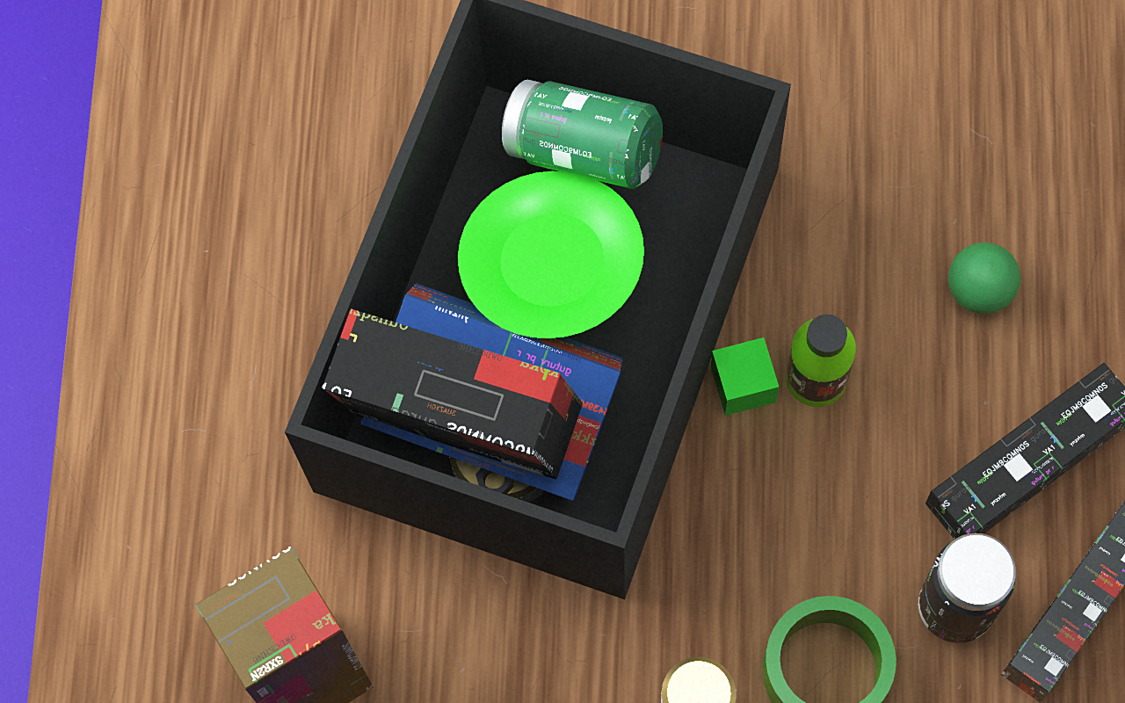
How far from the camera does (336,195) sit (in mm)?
2028

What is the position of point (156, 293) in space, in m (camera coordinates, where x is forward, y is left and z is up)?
(2.006, 0.329, 0.047)

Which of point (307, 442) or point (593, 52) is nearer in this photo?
point (307, 442)

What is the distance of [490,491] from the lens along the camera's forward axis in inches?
69.72

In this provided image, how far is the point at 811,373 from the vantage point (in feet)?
6.190

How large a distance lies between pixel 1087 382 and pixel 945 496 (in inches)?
5.73

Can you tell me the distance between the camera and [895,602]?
1.911 m

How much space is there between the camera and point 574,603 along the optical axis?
6.290 feet

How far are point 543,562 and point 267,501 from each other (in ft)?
0.750

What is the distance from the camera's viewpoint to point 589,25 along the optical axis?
188.3cm

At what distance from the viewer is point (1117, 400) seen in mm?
1915

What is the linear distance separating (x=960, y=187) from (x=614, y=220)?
12.64 inches

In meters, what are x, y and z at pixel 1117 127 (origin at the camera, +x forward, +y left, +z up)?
(2.028, -0.455, 0.183)

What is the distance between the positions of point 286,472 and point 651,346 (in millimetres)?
307

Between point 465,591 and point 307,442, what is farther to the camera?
point 465,591

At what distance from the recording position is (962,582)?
1788 mm

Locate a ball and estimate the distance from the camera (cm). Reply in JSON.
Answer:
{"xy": [984, 278], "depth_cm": 193.3}
